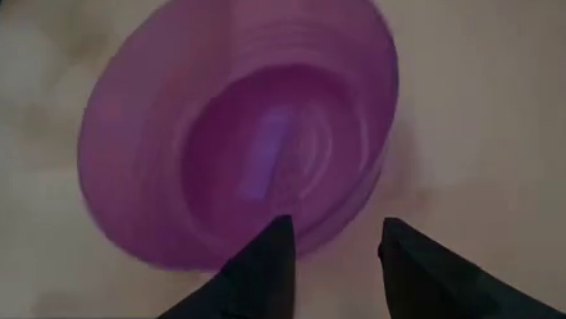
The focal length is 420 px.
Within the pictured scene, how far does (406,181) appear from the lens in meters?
0.16

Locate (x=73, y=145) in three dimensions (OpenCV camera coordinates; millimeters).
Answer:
(-116, -8, 235)

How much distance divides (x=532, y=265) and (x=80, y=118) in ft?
0.77

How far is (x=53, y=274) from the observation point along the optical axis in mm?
201

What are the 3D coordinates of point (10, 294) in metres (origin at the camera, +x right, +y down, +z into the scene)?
(-0.133, 0.066, 0.205)

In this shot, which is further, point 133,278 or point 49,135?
point 49,135

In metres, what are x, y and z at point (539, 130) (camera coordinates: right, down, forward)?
(0.093, -0.011, 0.148)

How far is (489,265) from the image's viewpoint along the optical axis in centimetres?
13.6

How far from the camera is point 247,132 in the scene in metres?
0.19

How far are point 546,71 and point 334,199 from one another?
0.311 feet

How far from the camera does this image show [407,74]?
178 mm

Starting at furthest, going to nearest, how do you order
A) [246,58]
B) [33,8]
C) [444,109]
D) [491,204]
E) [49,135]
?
[33,8] > [49,135] > [246,58] > [444,109] > [491,204]

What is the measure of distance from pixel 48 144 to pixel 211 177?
122mm

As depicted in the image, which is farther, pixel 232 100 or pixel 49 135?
pixel 49 135

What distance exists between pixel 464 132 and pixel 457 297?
0.11m

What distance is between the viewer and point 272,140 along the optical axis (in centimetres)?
18.2

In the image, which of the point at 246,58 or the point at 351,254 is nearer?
the point at 351,254

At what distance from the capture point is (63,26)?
0.29 metres

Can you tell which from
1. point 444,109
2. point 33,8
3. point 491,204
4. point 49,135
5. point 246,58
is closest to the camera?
point 491,204

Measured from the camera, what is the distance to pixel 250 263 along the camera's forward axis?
0.08 m

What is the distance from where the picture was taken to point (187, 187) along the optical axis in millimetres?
181

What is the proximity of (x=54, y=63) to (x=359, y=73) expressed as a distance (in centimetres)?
21.0

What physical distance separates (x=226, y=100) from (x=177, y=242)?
6.7 centimetres
